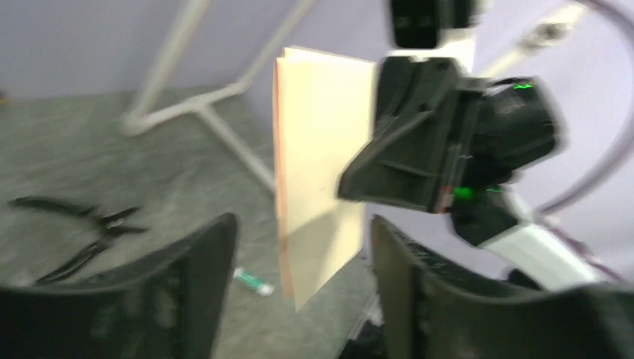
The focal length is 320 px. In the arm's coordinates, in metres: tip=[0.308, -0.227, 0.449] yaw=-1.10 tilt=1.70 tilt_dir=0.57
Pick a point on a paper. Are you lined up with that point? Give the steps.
Paper: pixel (322, 81)
Where the gripper would land if lowered straight down: (303, 219)
Offset right in the picture ≈ -0.027 m, ignoring height (the point only appears right of the landing spot because of the viewpoint)
Offset up in the picture ≈ 0.027 m
Picture right, in the arm's axes = (cos(yaw), sin(yaw)) = (cos(-1.10), sin(-1.10)) = (0.454, -0.891)
Picture up, in the arm's axes = (-sin(yaw), cos(yaw)) = (0.891, 0.454)
Move = offset right × picture right + offset up × picture up = -0.027 × (0.454, -0.891) + 0.027 × (0.891, 0.454) = (0.012, 0.036) m
Target = tip + move = (0.308, -0.227) + (0.012, 0.036) = (0.320, -0.191) m
Distance to move = √(0.012² + 0.036²) = 0.038 m
Lined up (within 0.02 m)? 0.038 ≥ 0.02, so no
